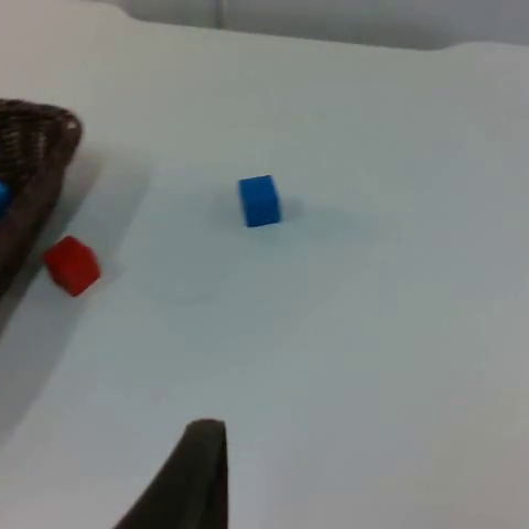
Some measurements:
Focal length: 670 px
**How far is the red block at <72, 266> from me, looking through this camera, in millimeters?**
497

**How far should the jaws open to grab the red block at <72, 266>, in millimeters?**
38

**Tell me the distance from the viewpoint to the small blue block at <258, 201>. I need it in millimeters.**
532

**The small blue block at <258, 201>: how wide, in millimeters?**
30

